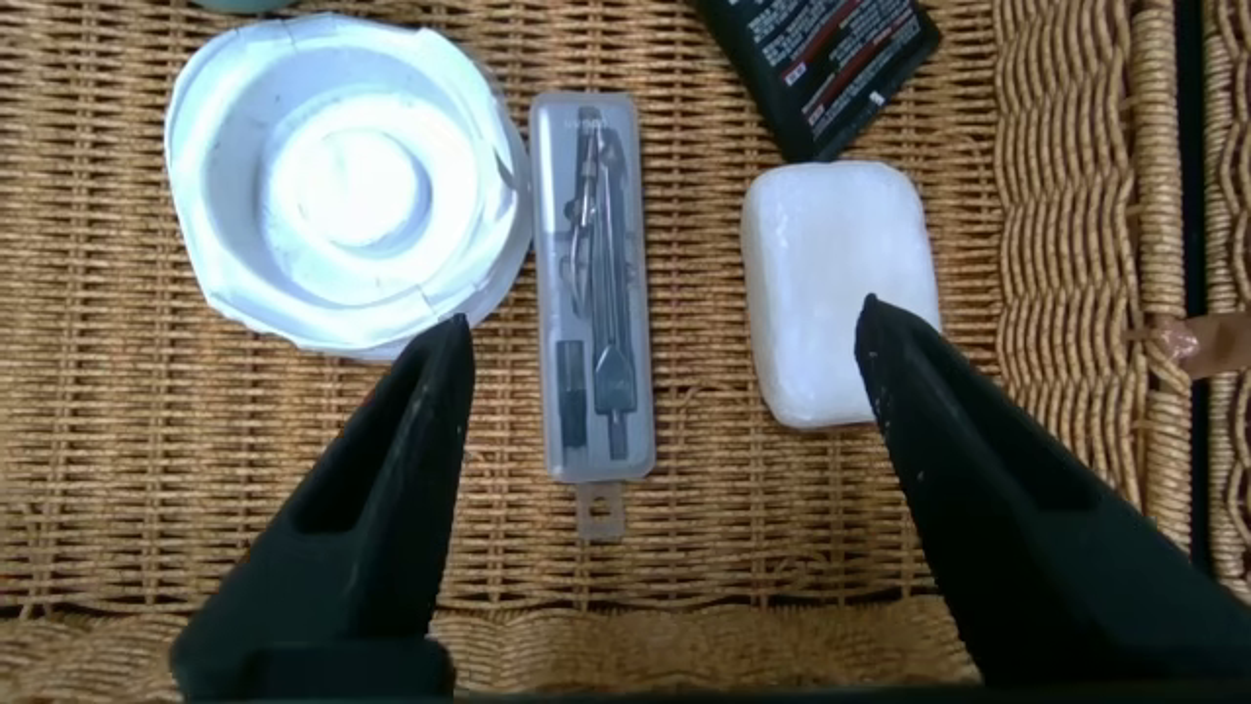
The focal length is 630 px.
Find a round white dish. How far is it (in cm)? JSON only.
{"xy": [350, 180], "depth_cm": 19.3}
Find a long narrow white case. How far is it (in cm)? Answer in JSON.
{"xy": [593, 372], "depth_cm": 19.8}
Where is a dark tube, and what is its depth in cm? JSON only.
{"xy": [821, 57], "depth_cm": 21.6}
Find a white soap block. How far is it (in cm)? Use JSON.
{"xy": [841, 290], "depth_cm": 20.1}
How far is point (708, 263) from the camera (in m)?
0.225
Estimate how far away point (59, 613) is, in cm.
20.3
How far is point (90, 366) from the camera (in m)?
0.206
